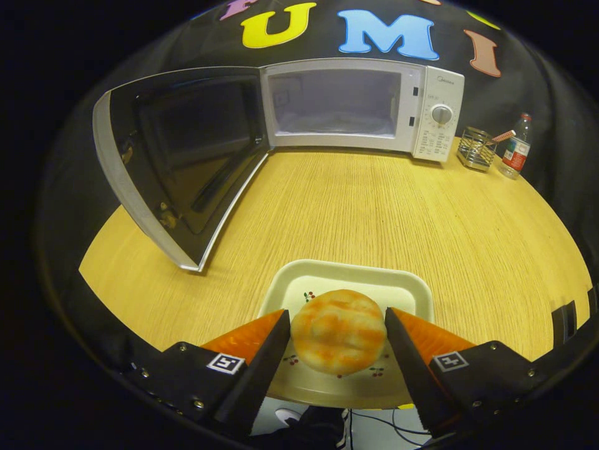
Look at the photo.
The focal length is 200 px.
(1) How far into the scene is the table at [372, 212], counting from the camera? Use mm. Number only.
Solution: 258
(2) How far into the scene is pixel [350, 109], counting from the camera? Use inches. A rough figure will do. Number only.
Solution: 14
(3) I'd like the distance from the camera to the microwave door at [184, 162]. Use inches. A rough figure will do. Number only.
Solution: 7
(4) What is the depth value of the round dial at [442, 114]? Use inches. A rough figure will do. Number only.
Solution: 9
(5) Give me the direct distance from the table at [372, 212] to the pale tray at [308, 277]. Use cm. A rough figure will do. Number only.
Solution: 13
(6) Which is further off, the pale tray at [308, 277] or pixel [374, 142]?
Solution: pixel [374, 142]
